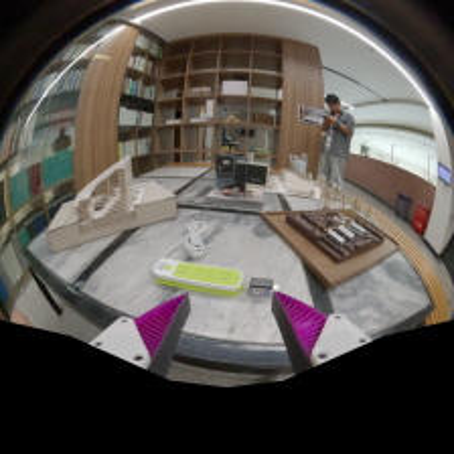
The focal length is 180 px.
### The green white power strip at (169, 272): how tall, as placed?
About 1.1 inches.

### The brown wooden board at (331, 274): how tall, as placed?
About 0.8 inches.

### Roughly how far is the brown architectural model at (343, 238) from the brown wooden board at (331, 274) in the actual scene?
About 7.5 inches.

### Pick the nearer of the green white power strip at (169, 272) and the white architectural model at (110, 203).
The green white power strip.

